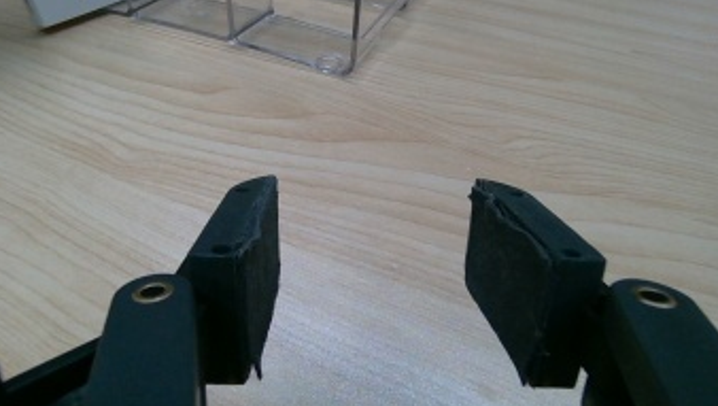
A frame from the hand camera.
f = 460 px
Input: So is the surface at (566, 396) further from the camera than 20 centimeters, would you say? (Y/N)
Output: N
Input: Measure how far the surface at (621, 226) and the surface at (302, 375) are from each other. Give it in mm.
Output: Looks like 141 millimeters.
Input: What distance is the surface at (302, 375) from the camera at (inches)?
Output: That's 5.5 inches.
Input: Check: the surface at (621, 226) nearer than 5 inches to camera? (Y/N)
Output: N
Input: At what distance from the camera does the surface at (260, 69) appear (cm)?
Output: It's roughly 26.5 centimeters from the lens.
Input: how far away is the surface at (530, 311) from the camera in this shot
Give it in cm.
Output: Looks like 7.9 centimeters.
